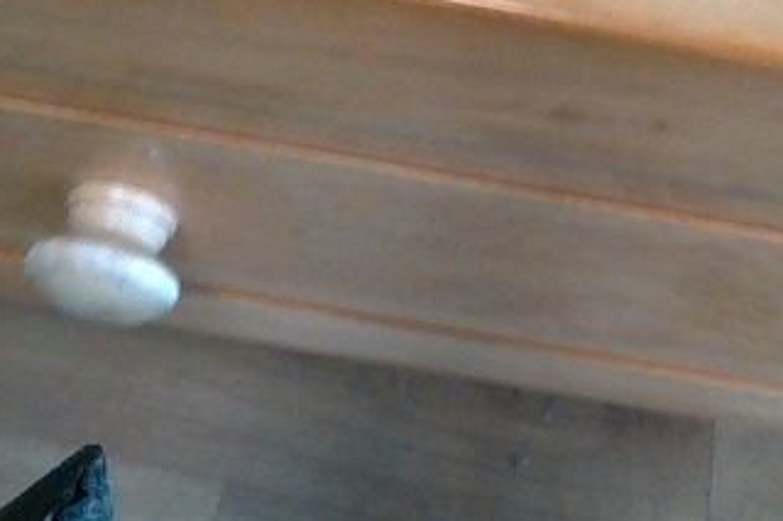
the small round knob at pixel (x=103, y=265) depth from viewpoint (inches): 6
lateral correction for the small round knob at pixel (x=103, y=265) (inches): left: 2
